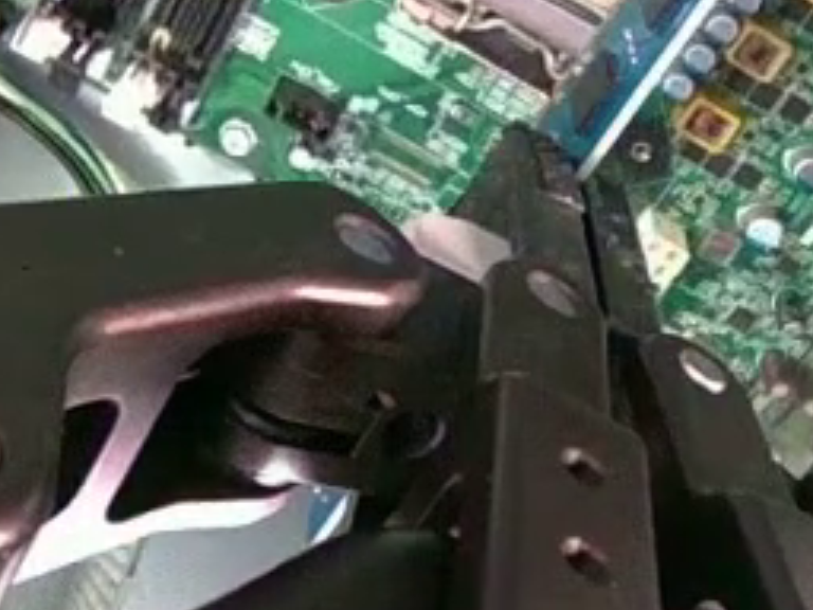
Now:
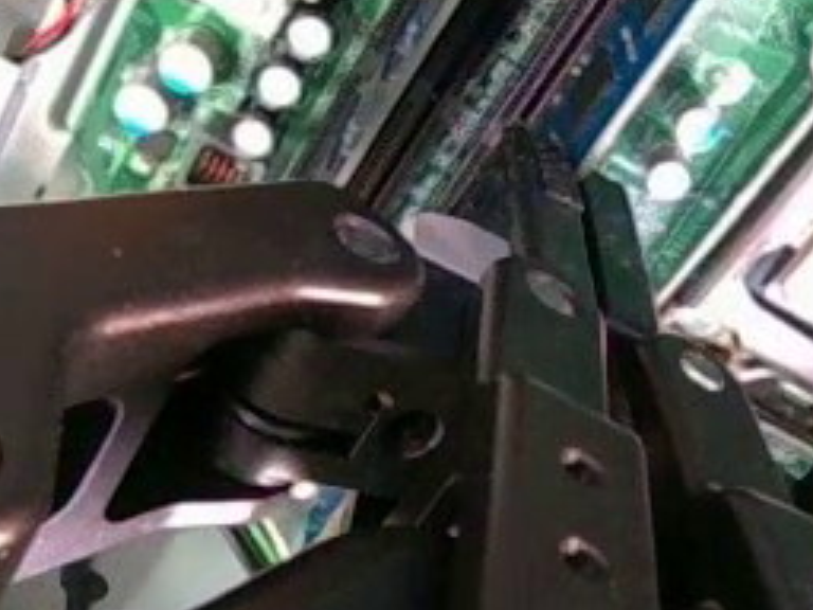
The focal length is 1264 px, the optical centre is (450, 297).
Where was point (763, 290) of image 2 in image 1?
out of view
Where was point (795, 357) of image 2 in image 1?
[517, 5]
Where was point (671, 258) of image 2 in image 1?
out of view
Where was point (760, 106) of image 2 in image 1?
out of view
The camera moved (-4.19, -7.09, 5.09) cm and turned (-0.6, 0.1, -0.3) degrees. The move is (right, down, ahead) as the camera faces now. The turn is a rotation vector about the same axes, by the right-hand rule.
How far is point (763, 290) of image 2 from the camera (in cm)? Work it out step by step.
Match in image 1: out of view, so can't triangulate
Depth: about 19.6 cm
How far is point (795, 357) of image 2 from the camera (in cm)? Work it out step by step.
Match in image 1: (517, 5)
Lens distortion: small
Without the rotation = (517, 5) rotated by (0.6, -0.1, 0.3) degrees = (517, -9)
Parallax in y = -9 - 357 = -366 px
Pixels from centre = -9 - 297 = -306 px
Depth = (focal length * move down - pixels from centre * move ahead) / parallax = (1264 * (-7.09) - (-306) * 5.09) / (-366) = (-8961.76 - (-1557.54)) / (-366) = -7404.22 / (-366) = 20.2 cm
